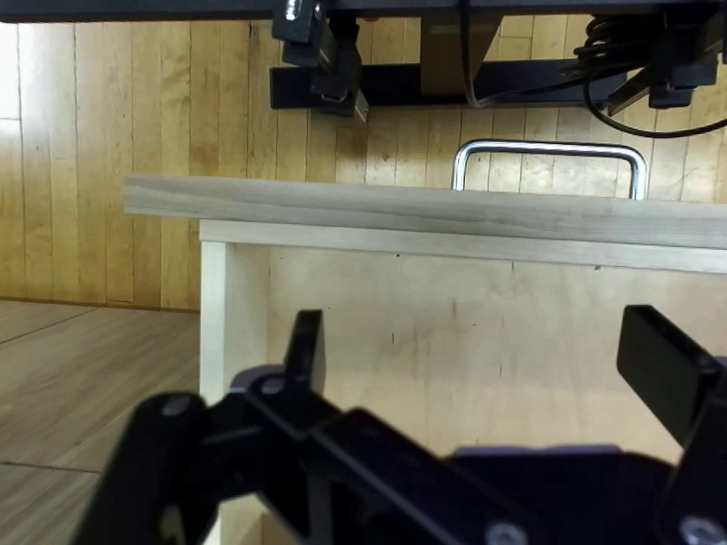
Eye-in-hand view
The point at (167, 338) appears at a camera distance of 88 cm.
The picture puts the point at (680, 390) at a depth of 13 cm.
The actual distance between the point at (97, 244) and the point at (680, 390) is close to 118 cm.
